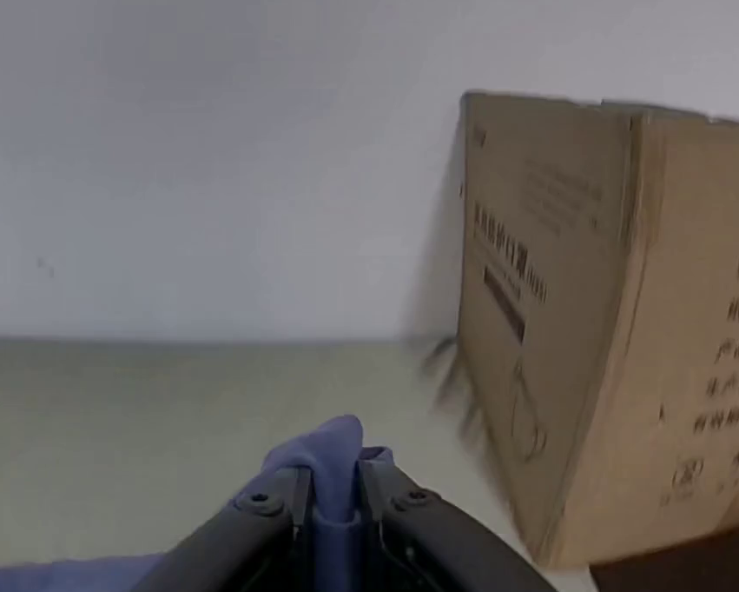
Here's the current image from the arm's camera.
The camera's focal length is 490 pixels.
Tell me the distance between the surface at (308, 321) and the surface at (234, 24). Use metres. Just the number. 0.616
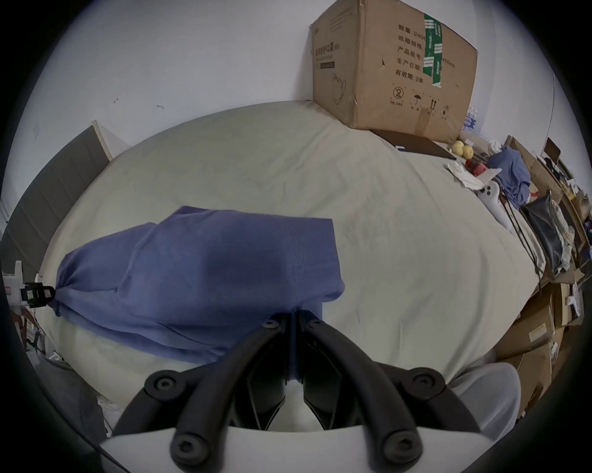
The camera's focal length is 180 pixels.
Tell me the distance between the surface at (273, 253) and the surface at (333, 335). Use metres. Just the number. 0.083
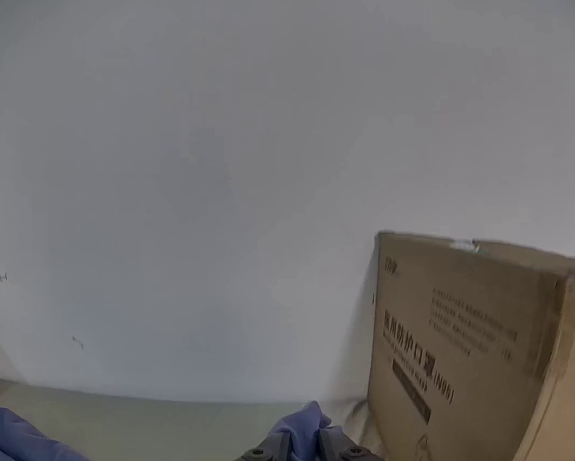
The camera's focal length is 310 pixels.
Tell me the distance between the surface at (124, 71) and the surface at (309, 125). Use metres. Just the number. 0.573
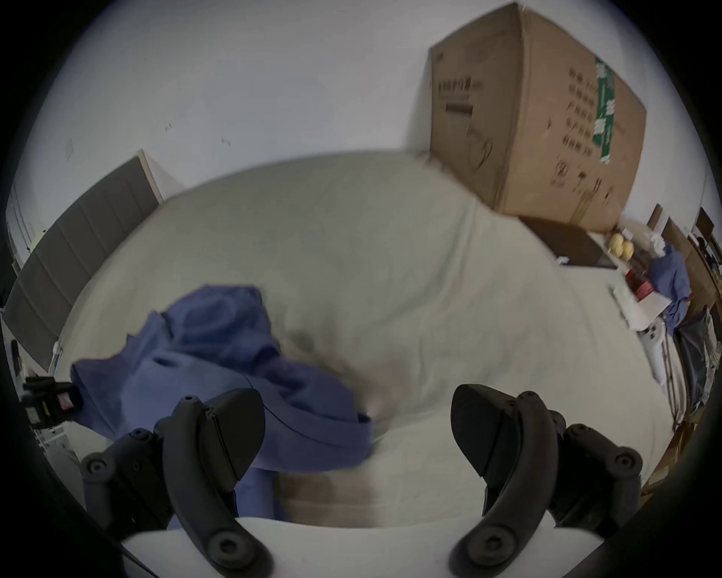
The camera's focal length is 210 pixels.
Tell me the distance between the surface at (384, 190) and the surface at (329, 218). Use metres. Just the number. 0.167
